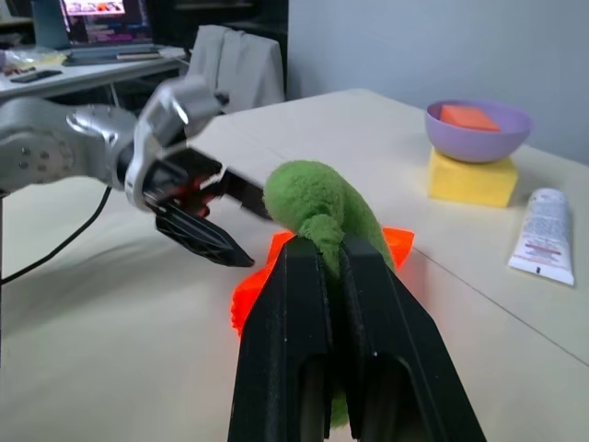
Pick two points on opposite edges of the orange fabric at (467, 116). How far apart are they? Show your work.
Real span ~ 6.6 cm
Edge pixels: (441, 113), (492, 120)
Span in the image = sqrt((492 - 441)**2 + (120 - 113)**2) = 51 px
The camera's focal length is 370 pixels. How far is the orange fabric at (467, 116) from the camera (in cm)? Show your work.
Depth = focal length * real span / span in the image = 370 * 6.6 / 51 = 47.9 cm
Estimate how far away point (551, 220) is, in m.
0.418
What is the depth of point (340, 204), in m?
0.100
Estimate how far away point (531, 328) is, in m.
0.320
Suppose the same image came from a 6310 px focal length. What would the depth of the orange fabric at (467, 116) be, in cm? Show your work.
Depth = focal length * real span / span in the image = 6310 * 6.6 / 51 = 816.6 cm
